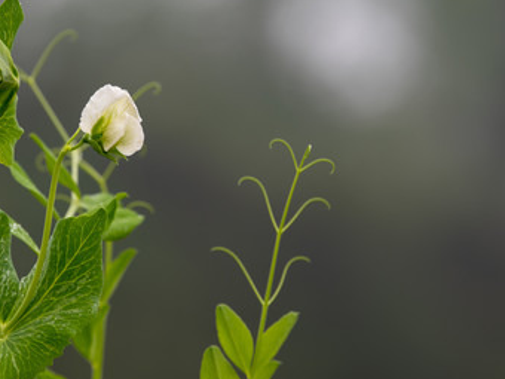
> What's the camera depth reading for the surface at (122, 103)? Use centimetres. Just the number.
33.6
> Estimate how far from the lens the green stem near (43, 237) is. Use centimetres. Just the number.
34.0
> I'd like the distance from the camera to the white pea flower near (113, 121). Use centimetres. Just the number.
33.7
> camera to the surface at (94, 262) distance pls
Use centimetres. Just the number.
34.4
> Please tell me the depth of the surface at (89, 240) as seen from the camera. Use centimetres. Just the number.
34.1
> Depth to the surface at (48, 287), please. Use centimetres. Just the number.
34.5
